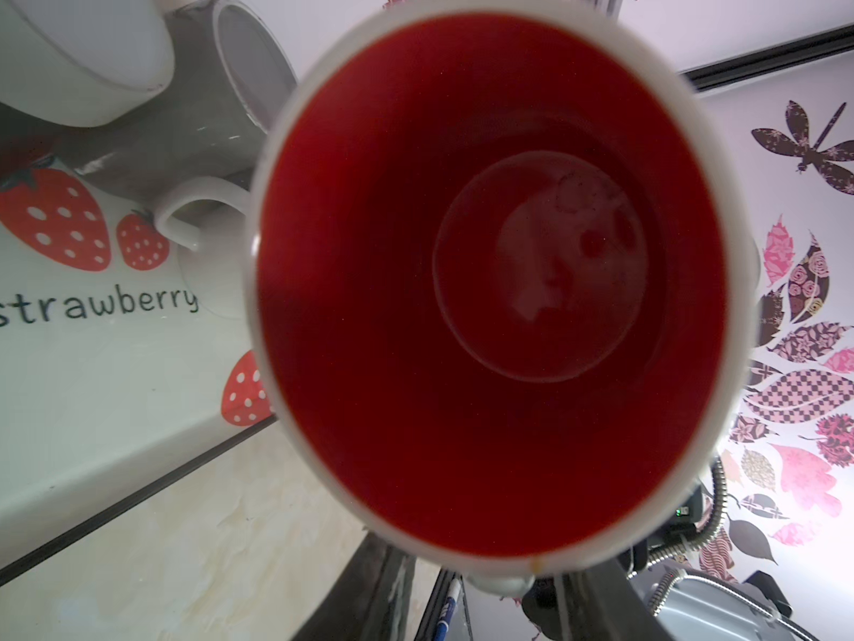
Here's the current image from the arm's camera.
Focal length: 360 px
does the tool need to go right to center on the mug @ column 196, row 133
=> no
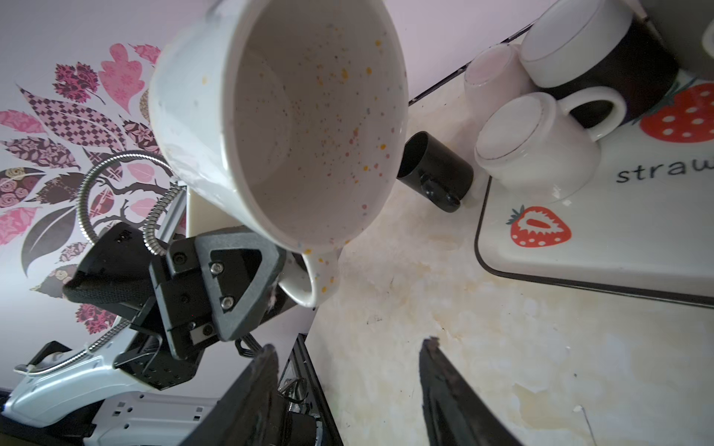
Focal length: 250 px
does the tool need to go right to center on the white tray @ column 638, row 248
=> yes
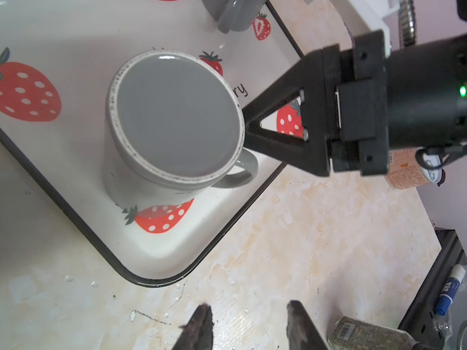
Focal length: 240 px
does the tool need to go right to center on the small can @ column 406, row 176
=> yes
